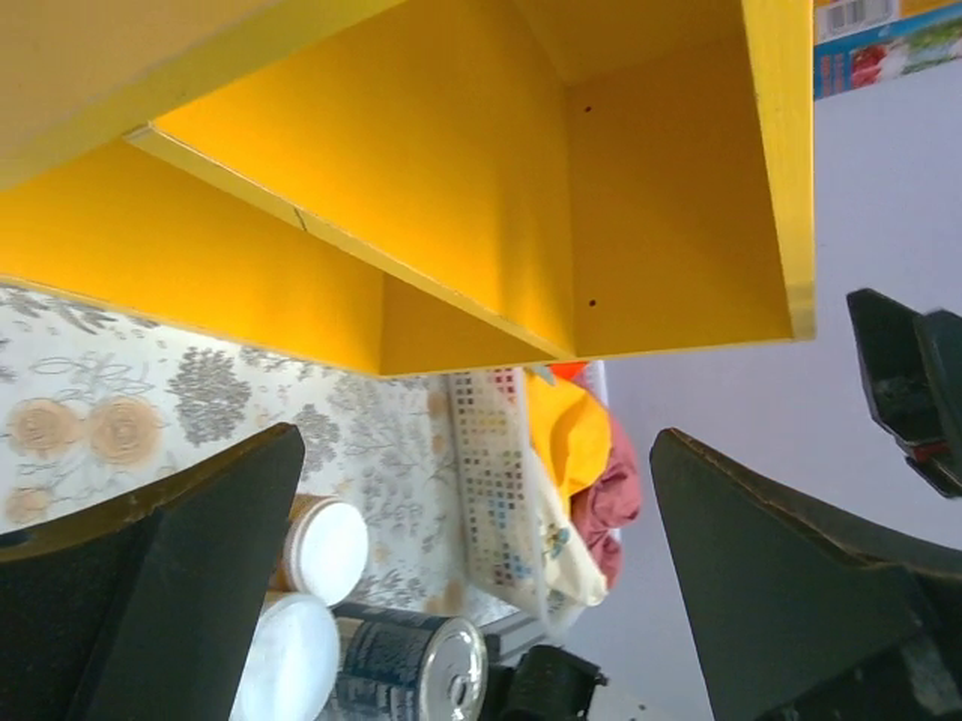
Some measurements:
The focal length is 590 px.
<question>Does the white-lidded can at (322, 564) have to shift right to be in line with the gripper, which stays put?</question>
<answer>Yes.</answer>
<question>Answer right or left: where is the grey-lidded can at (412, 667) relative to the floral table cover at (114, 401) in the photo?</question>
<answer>Right.</answer>
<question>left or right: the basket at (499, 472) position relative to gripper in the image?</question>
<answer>Right.</answer>
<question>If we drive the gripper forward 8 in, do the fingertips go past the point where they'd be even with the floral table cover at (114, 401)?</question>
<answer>Yes.</answer>
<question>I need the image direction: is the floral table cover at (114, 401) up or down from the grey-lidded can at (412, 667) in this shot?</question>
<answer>Up.</answer>
